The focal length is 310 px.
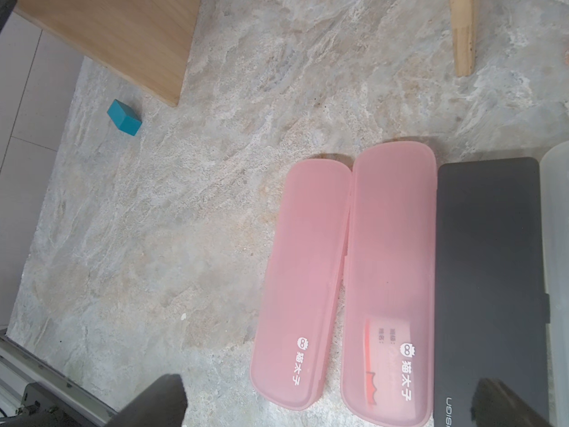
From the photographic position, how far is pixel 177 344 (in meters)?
0.388

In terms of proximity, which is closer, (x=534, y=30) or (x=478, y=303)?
(x=478, y=303)

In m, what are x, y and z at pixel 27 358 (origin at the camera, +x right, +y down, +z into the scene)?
(-0.419, 0.224, 0.570)

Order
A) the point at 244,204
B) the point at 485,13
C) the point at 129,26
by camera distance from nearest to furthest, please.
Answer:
the point at 485,13, the point at 244,204, the point at 129,26

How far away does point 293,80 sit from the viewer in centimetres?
36.3

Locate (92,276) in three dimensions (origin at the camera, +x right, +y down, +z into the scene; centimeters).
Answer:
(-28.7, 9.0, 51.4)

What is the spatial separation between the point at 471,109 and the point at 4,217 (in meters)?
0.826

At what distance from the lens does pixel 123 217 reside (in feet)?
1.636

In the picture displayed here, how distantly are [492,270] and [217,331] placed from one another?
28.5 centimetres

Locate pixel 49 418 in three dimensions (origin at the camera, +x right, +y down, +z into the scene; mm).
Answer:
(-310, 255, 456)

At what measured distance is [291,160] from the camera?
346 mm

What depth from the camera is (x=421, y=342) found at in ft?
0.727

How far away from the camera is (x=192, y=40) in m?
0.486

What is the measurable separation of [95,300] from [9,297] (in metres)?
0.332

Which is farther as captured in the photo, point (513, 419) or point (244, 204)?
point (244, 204)

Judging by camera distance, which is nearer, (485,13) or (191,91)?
(485,13)

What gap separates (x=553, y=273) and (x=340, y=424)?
207 millimetres

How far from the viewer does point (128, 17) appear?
41.5cm

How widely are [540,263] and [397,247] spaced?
10.0 cm

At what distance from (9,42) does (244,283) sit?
26.78 inches

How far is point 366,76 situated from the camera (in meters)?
0.310

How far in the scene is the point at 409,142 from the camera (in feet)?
0.840

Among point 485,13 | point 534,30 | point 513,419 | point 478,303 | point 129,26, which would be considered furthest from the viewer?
point 129,26
